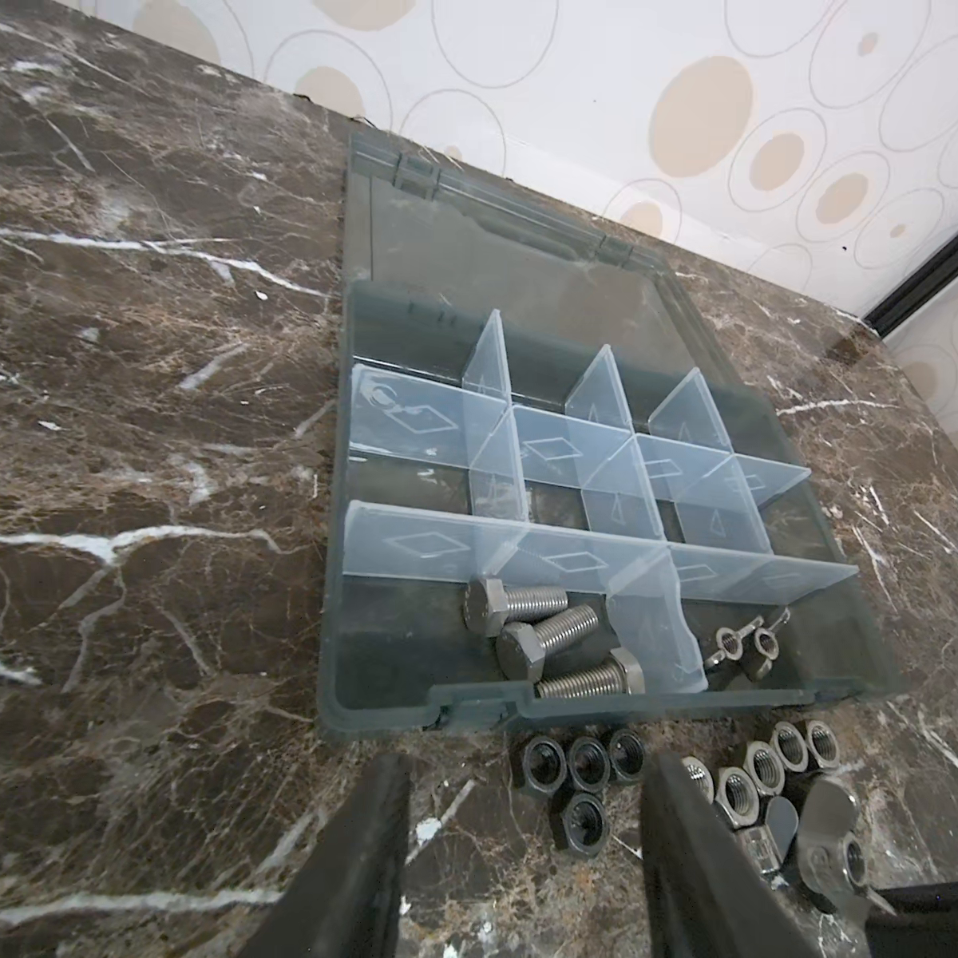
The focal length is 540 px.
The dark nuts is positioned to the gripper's right.
